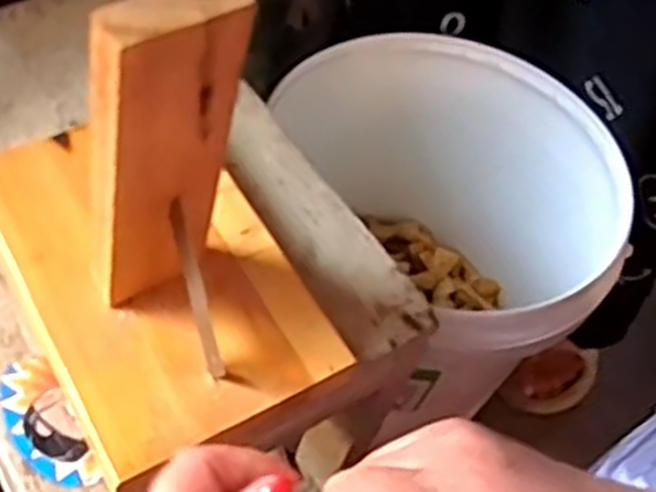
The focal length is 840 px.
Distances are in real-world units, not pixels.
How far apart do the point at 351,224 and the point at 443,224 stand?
41.7 centimetres

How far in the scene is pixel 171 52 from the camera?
0.301 m

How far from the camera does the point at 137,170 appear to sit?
0.343 m

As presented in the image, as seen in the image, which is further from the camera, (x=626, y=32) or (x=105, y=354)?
(x=626, y=32)

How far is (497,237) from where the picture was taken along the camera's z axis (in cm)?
89.9

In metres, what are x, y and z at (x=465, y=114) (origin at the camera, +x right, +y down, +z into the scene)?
(0.125, -0.127, 0.847)

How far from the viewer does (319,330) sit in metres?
0.455

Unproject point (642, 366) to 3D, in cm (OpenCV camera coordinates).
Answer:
(35.1, 13.8, 107.0)

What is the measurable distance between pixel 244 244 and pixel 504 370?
0.357 metres

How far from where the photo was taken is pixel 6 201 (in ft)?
1.491

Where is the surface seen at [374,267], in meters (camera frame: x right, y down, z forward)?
(0.024, 0.012, 0.518)

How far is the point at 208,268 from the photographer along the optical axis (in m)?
0.461

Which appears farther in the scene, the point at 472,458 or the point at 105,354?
the point at 105,354

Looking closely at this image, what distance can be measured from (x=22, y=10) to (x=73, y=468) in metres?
0.342

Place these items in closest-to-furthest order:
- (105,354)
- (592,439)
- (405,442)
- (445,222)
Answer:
(405,442), (105,354), (445,222), (592,439)

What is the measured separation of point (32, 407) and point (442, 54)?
21.09 inches

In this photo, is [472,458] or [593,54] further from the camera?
[593,54]

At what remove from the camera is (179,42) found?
11.81 inches

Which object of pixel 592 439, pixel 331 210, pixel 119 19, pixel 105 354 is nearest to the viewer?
pixel 119 19

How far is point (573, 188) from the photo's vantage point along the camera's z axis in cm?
78.9

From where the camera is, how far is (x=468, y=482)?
0.916 feet

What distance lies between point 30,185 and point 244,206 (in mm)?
126

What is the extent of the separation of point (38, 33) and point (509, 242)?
514 millimetres
